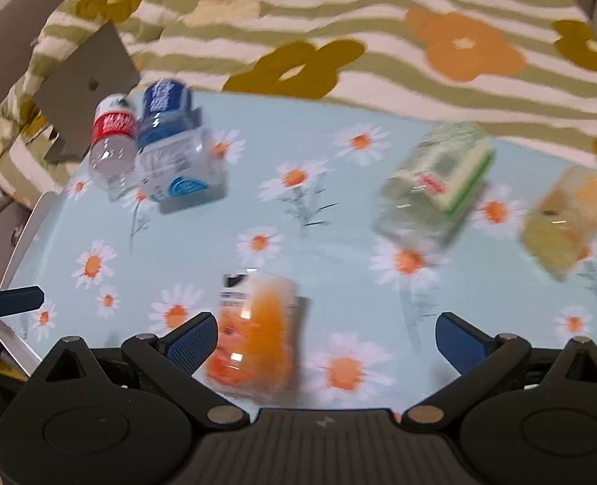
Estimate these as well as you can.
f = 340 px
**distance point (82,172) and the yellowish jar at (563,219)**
around 528 mm

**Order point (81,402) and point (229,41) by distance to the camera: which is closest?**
point (81,402)

